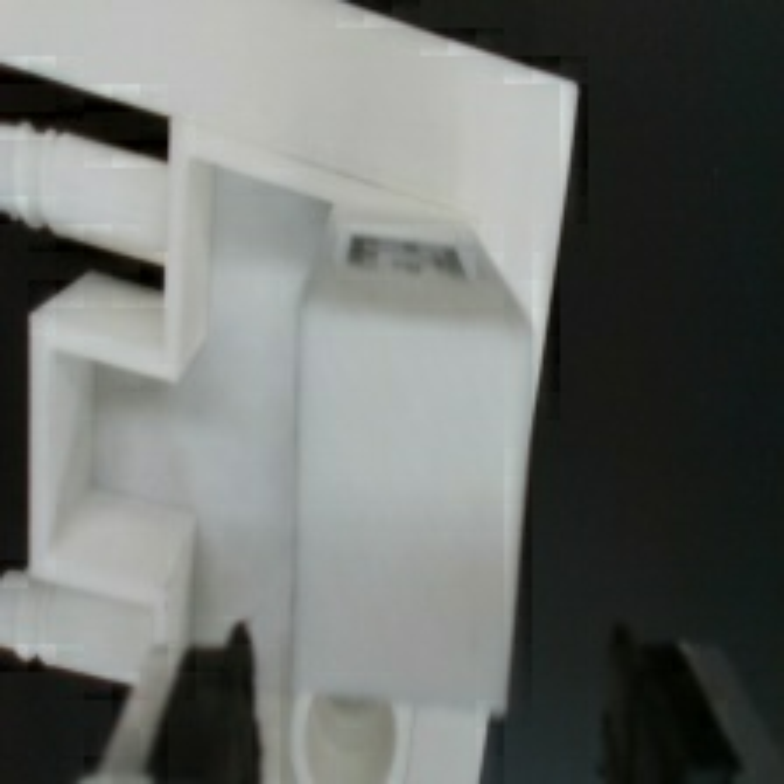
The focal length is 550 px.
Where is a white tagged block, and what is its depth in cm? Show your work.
Pixel: (418, 365)
Edge pixels: (298, 462), (522, 469)
Span in the image = sqrt((522 - 298)^2 + (469 - 462)^2) = 224 px
Real span: about 3.0 cm
Depth = focal length * real span / span in the image = 550 * 3.0 / 224 = 7.4 cm
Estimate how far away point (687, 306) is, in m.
0.17
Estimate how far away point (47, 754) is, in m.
0.18
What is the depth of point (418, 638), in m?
0.08
